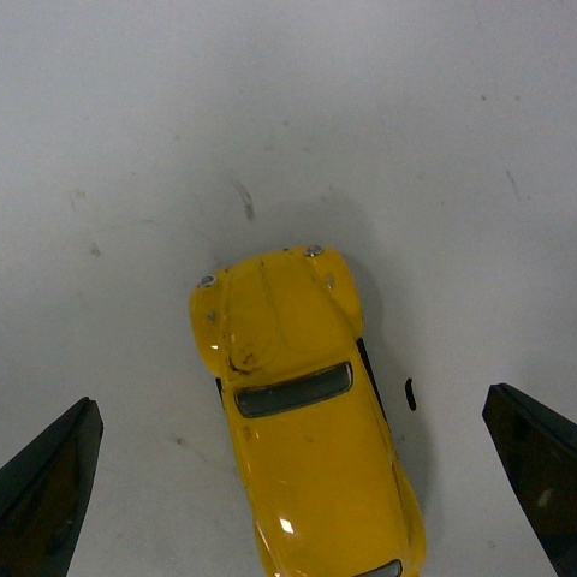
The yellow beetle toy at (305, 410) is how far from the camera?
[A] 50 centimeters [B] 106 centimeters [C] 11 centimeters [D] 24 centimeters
C
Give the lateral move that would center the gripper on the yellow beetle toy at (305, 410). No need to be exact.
Right 1 centimeter.
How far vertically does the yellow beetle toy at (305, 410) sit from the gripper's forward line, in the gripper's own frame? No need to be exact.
Down 1 centimeter.
